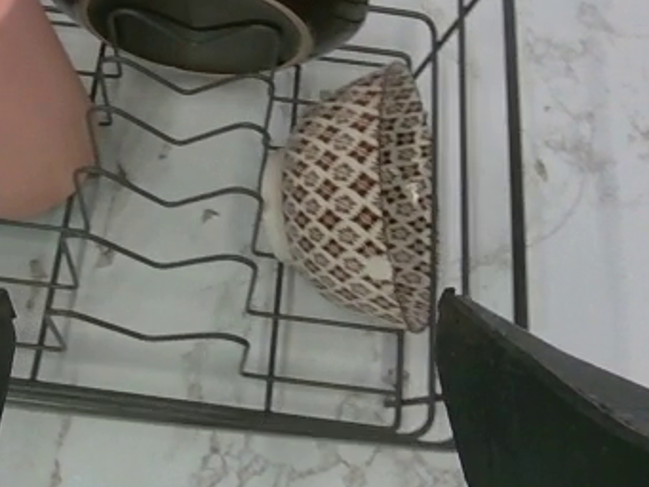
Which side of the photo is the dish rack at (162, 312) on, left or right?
left

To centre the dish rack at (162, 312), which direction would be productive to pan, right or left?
left

